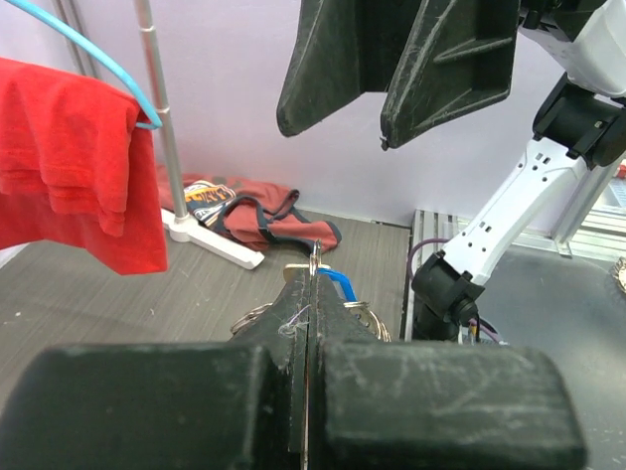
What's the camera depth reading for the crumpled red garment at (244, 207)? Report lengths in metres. 0.74
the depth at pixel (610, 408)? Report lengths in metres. 0.53
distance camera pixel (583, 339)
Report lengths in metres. 0.61
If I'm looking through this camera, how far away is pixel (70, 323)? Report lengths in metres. 0.60
